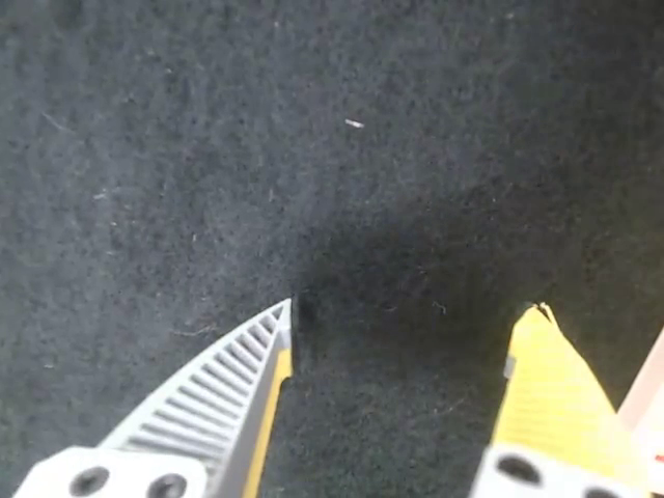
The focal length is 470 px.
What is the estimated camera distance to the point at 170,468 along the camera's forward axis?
0.232 feet

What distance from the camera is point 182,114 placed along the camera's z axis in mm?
110

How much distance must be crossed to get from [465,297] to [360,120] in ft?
0.175

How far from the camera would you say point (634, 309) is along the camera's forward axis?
4.92 inches

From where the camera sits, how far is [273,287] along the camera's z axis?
123 millimetres

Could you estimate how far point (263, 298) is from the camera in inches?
4.90

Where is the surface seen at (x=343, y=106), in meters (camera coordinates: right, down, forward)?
(0.005, -0.032, 0.110)

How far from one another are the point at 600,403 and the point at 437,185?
57 mm

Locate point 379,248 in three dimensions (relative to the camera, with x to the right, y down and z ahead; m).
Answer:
(0.015, 0.001, 0.120)

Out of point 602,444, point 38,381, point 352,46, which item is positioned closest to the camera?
point 602,444

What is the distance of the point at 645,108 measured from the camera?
0.110 meters

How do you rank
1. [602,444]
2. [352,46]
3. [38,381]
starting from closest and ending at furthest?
[602,444]
[352,46]
[38,381]

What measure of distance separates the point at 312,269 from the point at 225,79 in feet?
0.165

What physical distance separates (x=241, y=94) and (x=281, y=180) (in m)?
0.022

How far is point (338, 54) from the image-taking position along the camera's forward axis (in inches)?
4.19

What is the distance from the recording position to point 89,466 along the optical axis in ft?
0.232

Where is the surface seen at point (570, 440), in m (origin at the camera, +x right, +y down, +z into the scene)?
(0.043, 0.034, 0.081)

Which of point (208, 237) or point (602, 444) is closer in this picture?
point (602, 444)

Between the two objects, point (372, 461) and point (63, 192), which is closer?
point (63, 192)

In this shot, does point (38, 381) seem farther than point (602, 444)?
Yes

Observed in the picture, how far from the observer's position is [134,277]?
0.123 meters

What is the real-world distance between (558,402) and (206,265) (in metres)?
0.085

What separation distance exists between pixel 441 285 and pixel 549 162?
0.040m
